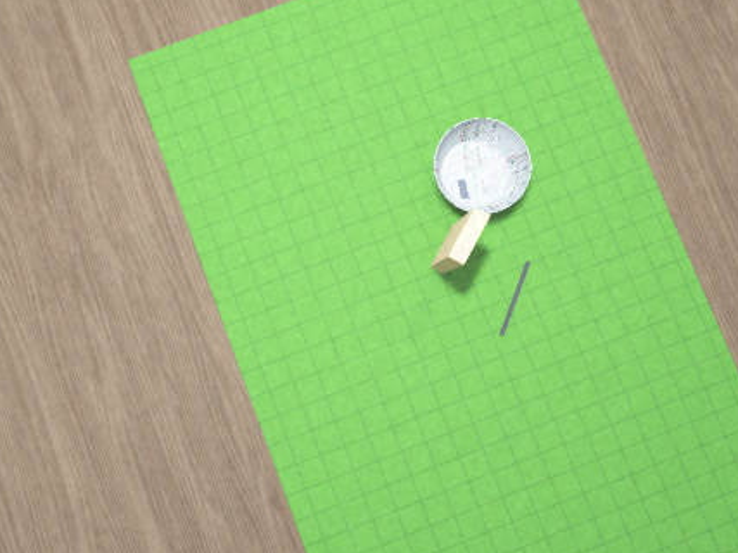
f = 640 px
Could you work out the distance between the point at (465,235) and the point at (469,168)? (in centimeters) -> About 25.6 cm.
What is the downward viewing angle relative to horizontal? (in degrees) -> About 86 degrees.
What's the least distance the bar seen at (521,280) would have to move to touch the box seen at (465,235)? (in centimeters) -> About 12.3 cm.
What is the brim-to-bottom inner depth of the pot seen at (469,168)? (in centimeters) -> About 6.3 cm.
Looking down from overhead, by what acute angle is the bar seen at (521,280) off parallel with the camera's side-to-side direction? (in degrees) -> About 69 degrees.
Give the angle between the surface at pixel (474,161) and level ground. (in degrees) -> About 0 degrees.
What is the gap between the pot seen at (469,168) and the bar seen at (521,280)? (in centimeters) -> About 11.2 cm.
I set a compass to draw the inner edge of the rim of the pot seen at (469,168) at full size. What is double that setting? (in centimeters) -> About 16.8 cm.
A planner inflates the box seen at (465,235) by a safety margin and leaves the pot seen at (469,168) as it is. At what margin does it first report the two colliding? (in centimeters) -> About 2.1 cm.
